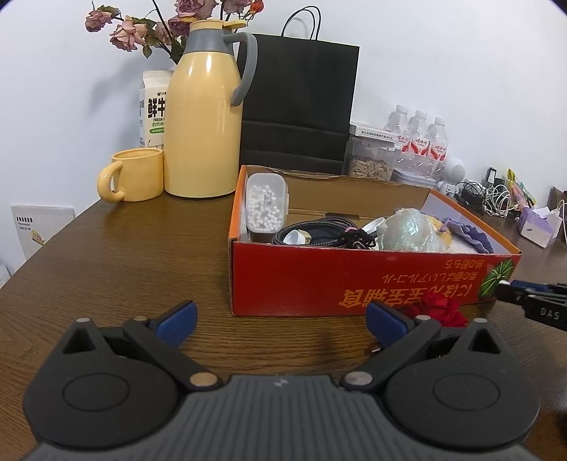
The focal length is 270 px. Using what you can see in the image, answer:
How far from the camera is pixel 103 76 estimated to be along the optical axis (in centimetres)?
51.5

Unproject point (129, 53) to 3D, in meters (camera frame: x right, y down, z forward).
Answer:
(-0.412, -0.495, 0.498)

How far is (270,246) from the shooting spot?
0.176 meters

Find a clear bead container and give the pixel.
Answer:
(265, 205)

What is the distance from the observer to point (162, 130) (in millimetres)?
453

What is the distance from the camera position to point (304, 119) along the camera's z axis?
0.518 metres

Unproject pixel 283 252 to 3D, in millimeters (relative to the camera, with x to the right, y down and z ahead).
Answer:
(0, 10, 179)

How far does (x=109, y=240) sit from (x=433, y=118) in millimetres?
804

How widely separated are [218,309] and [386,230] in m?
0.162

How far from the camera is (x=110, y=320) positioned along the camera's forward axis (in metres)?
0.180

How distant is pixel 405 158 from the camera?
2.024 feet

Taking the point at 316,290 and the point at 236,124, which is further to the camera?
the point at 236,124

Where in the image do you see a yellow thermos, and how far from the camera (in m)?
(206, 116), 0.374 m

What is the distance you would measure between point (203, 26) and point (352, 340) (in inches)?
19.02

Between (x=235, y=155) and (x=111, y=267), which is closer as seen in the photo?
(x=111, y=267)

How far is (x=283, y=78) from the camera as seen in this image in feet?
1.579

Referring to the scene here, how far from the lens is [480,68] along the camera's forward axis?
1.708 ft

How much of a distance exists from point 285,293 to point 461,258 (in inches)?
6.38

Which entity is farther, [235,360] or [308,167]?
[308,167]

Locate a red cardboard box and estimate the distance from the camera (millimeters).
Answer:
(354, 280), 198 millimeters
